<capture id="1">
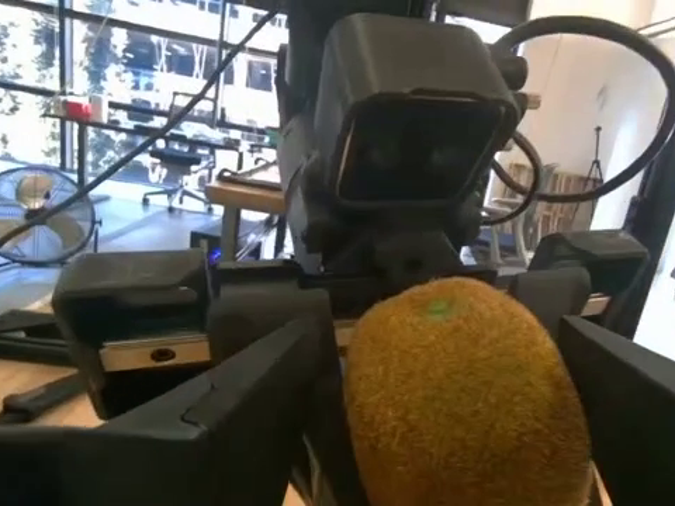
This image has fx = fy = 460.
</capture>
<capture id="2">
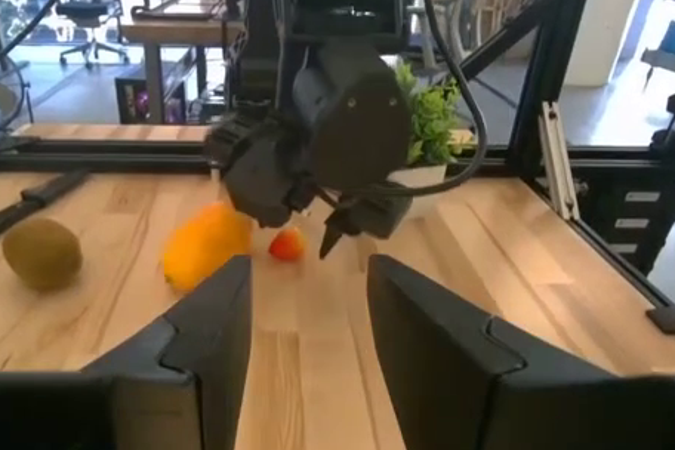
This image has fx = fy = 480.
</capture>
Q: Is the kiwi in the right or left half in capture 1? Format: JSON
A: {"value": "right"}
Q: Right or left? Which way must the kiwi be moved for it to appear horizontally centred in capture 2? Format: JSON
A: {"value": "right"}
